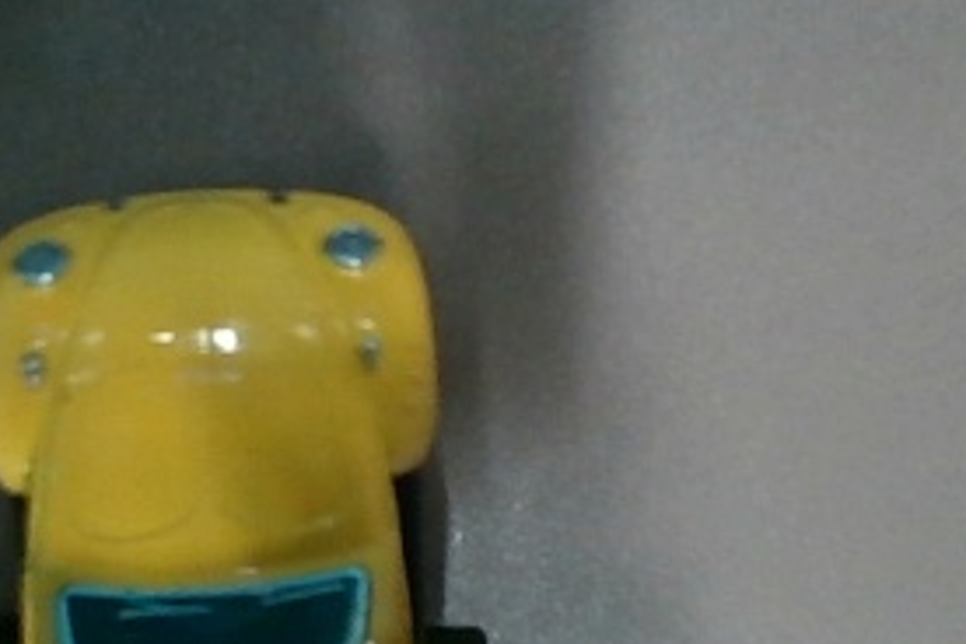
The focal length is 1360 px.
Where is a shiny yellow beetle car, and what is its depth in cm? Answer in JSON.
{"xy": [201, 362], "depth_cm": 13.6}
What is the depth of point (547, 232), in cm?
15.8
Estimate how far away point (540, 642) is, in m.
0.170
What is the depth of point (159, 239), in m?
0.141
